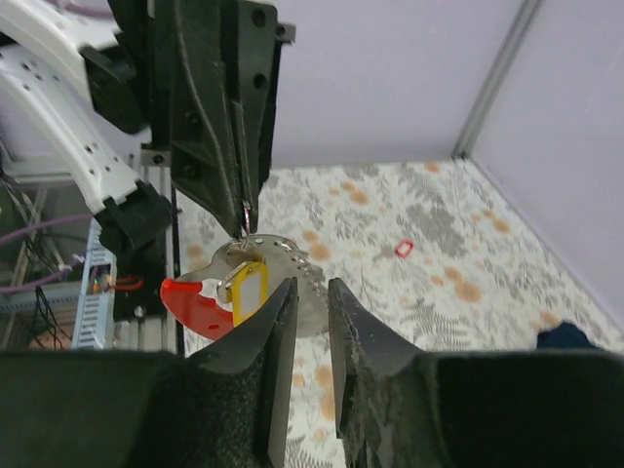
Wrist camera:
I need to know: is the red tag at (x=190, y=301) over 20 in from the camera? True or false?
false
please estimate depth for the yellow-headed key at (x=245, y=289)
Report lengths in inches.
7.2 in
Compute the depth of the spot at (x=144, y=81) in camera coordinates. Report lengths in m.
0.299 m
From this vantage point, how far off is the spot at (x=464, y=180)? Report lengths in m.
0.892 m
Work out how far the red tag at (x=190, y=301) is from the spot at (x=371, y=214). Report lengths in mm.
590 mm
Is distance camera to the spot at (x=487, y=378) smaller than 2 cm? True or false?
false
